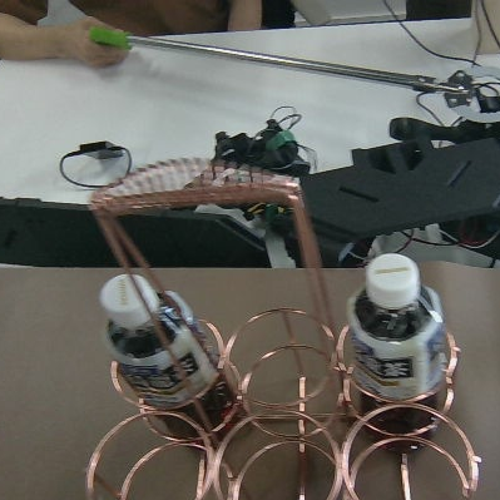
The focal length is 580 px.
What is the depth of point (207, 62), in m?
1.115
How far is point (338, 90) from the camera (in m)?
1.014
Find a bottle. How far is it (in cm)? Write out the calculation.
Location: (145, 366)
Opposite edges: (121, 375), (201, 333)
Size in pixels = √((201 − 121)² + (375 − 333)²) = 90 px
Actual size ≈ 5.8 cm
Depth = focal length × actual size / size in pixels = 580 × 5.8 / 90 = 37.4 cm
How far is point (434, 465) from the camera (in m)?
0.491
